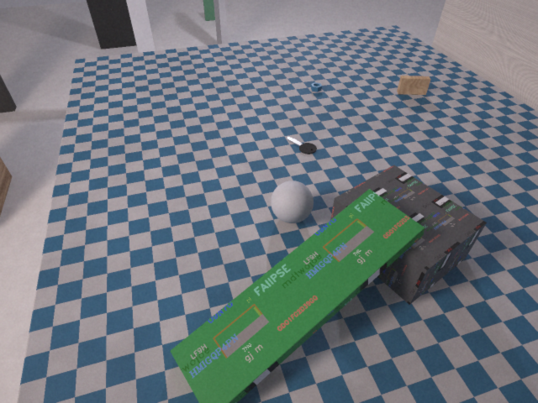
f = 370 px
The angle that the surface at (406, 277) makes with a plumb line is 0 deg.
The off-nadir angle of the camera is 47 deg.
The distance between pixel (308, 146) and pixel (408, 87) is 275 millimeters.
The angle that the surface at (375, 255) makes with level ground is 15 deg.
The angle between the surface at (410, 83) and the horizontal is 89 deg.
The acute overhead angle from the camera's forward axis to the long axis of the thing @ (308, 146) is 63 deg.
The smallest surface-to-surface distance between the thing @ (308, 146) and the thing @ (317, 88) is 174 millimeters.
